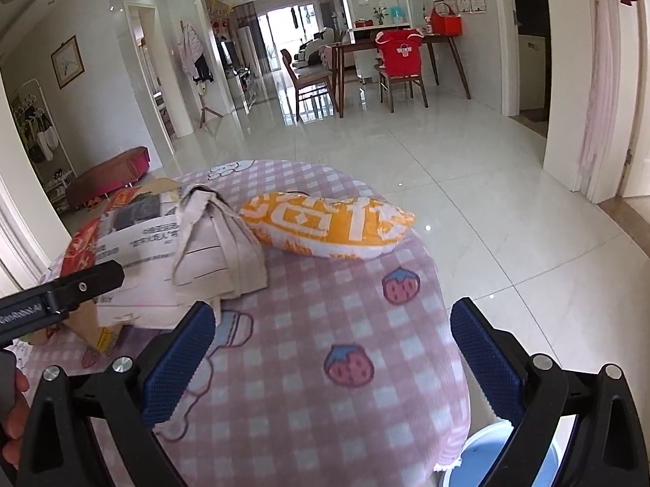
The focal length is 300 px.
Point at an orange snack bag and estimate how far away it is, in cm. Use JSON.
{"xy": [331, 226], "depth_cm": 19.6}
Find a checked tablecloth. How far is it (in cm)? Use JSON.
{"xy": [312, 402], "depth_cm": 12.9}
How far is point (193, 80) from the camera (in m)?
3.454
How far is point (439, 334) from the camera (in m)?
0.148
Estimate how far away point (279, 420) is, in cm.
12.3
